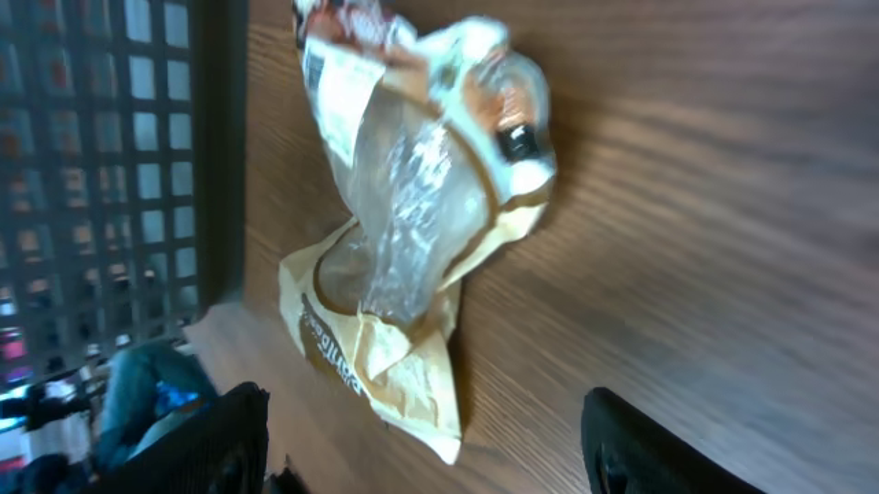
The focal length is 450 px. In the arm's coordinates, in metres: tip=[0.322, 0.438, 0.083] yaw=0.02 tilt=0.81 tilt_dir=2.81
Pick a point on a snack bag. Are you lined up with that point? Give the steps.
Snack bag: at (431, 102)
Going straight down, the gripper lands at: (616, 312)
Offset right in the picture ≈ -0.048 m
Offset up in the picture ≈ 0.071 m
Picture right, in the arm's axes = (cos(yaw), sin(yaw)) = (cos(0.02), sin(0.02)) = (1.000, 0.020)
Picture up, in the arm's axes = (-sin(yaw), cos(yaw)) = (-0.020, 1.000)
Move = offset right × picture right + offset up × picture up = -0.048 × (1.000, 0.020) + 0.071 × (-0.020, 1.000) = (-0.049, 0.070) m
New position = tip + move = (0.322, 0.438) + (-0.049, 0.070) = (0.273, 0.508) m
Distance to move = √((-0.049)² + 0.070²) = 0.085 m
Lined up (within 0.02 m)? 0.085 ≥ 0.02, so no
